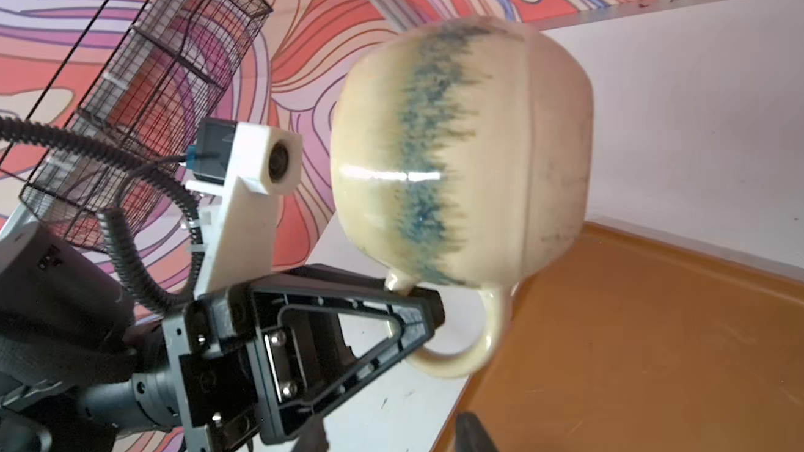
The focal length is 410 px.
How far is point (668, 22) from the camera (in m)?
0.403
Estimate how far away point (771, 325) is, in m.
0.239
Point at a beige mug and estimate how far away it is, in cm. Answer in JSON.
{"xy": [466, 110], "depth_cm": 12.4}
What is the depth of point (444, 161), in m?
0.126
